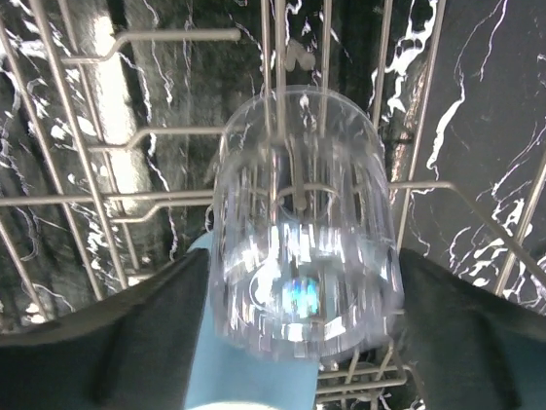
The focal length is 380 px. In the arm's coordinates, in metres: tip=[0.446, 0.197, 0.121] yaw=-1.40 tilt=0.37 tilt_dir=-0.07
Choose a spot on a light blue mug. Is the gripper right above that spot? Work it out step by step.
Light blue mug: pixel (241, 393)
Going straight down, the gripper lands at: (302, 257)
Gap right in the picture: about -0.026 m
Gap up in the picture: about -0.041 m
Picture right, in the arm's axes = (cos(yaw), sin(yaw)) = (cos(-1.40), sin(-1.40)) = (0.170, -0.985)
Picture up, in the arm's axes = (-sin(yaw), cos(yaw)) = (0.985, 0.170)
Move = gap right * picture right + gap up * picture up = -0.026 * (0.170, -0.985) + (-0.041) * (0.985, 0.170) = (-0.045, 0.019) m
New position = tip + move = (0.446, 0.197) + (-0.045, 0.019) = (0.401, 0.216) m
Distance to move = sqrt((-0.045)^2 + 0.019^2) = 0.049 m
Lined up (within 0.02 m)? 0.049 >= 0.02, so no
